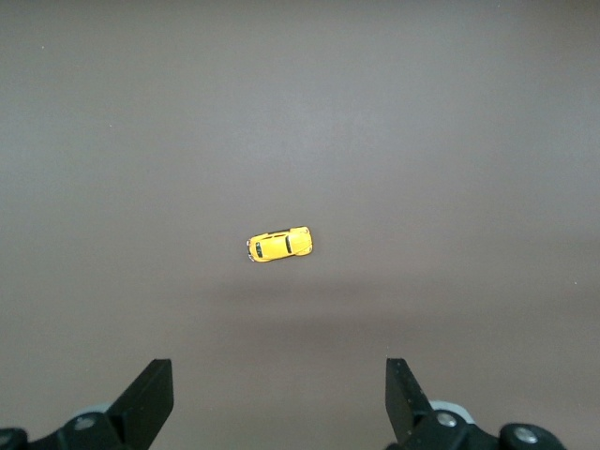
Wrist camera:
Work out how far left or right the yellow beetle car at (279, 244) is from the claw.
Left 2.8 centimetres.

